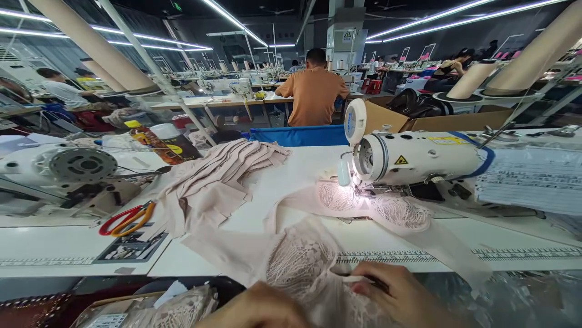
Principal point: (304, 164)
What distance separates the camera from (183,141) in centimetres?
49.6

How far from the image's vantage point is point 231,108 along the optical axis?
1635mm

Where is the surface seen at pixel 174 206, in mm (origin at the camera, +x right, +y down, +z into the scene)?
(-343, 147, 378)

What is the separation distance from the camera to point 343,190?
40.7 centimetres

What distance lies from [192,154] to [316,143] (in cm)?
65.3

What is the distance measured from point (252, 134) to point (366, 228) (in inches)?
31.11

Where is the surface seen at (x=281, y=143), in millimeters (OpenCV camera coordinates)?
(-142, -175, 902)

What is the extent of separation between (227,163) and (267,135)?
0.471 metres

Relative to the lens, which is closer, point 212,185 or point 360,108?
point 360,108

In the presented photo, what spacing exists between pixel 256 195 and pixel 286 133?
23.14 inches

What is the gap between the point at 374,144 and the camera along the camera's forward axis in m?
0.235

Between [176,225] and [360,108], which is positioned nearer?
[360,108]

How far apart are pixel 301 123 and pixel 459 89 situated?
3.233 ft

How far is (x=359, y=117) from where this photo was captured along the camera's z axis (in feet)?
0.823

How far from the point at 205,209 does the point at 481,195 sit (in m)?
0.585

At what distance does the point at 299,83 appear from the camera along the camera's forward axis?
1085 millimetres

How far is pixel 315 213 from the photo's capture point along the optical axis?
36.6 centimetres

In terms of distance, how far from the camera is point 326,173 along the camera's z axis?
492 millimetres

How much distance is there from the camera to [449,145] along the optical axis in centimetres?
23.3

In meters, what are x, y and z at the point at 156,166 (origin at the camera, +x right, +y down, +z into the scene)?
(-0.619, 0.011, 0.597)

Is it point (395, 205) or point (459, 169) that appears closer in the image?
point (459, 169)
